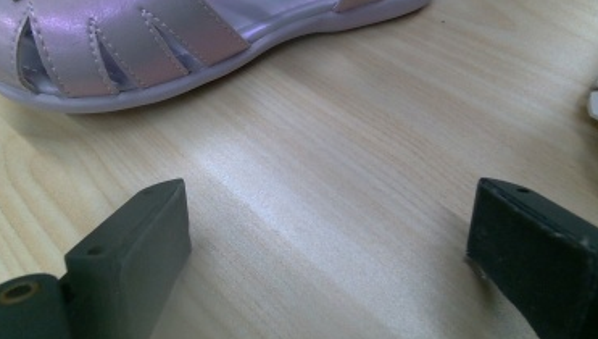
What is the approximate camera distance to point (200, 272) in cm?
9.7

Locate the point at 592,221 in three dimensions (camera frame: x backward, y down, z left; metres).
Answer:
(-0.104, 0.016, -0.088)

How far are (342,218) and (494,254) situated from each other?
0.137 feet

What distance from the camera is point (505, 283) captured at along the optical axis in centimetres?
7.5

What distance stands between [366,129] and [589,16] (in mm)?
116

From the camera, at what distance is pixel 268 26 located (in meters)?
0.130

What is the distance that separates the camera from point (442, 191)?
0.110 m

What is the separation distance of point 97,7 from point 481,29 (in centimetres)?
14.2

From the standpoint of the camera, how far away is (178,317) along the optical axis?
9.1 cm

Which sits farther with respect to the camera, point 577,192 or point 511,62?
point 511,62

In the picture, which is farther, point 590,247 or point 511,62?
point 511,62

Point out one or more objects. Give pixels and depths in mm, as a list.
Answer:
- lilac sandal (134,39): 107 mm

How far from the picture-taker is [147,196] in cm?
8.2

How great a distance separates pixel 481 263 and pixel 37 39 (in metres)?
0.133

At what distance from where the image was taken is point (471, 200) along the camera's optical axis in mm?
108

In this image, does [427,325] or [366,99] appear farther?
[366,99]

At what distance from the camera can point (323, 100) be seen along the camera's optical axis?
0.423ft

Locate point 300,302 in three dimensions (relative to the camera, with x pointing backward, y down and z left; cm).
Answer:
(-9.4, 3.6, 0.0)
